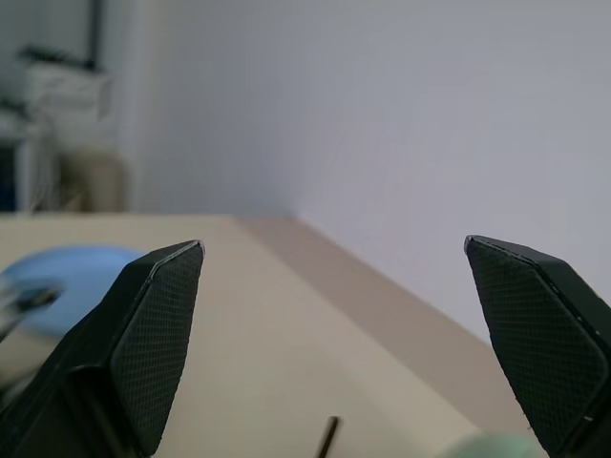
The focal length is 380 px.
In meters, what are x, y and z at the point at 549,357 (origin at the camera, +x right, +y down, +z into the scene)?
(0.046, 0.024, 0.069)

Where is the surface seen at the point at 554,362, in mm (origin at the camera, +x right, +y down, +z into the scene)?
(47, 25, 68)

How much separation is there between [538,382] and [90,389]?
8.0cm

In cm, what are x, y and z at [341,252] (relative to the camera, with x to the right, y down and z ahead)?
(9.2, 5.3, 84.3)

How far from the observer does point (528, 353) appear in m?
0.07

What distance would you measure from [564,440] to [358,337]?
1.651ft

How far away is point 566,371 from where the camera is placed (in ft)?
0.21

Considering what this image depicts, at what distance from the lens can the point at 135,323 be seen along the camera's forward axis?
0.208 feet

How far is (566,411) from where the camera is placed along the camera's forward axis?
6.6 centimetres

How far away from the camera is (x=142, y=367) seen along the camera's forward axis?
6.6 centimetres

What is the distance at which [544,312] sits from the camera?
70 millimetres

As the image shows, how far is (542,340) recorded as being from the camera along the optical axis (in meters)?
0.07

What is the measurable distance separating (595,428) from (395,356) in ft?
1.63

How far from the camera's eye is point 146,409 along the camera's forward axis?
0.221 ft

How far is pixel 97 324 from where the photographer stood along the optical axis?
62 millimetres

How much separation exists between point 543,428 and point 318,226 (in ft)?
2.70
